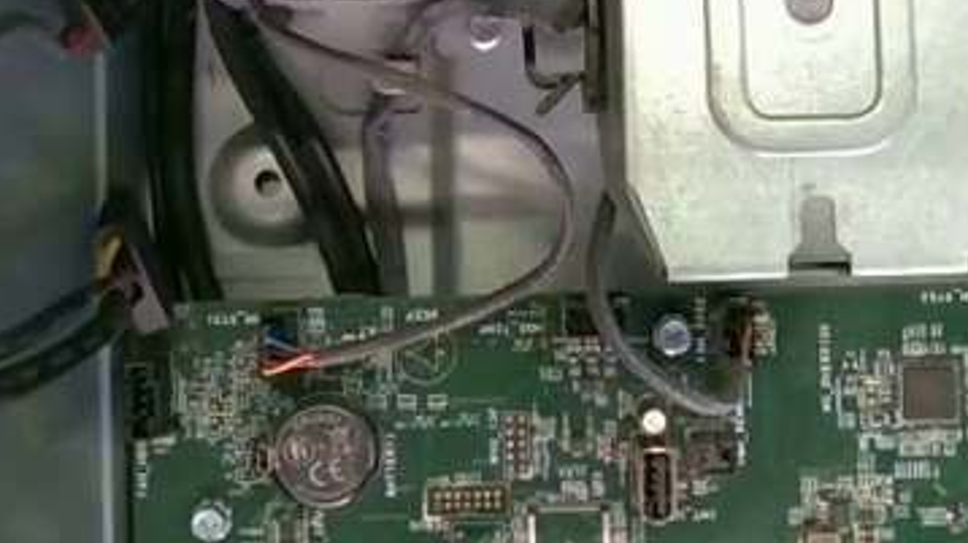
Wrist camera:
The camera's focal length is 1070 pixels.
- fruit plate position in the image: Not visible.
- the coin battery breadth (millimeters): 21
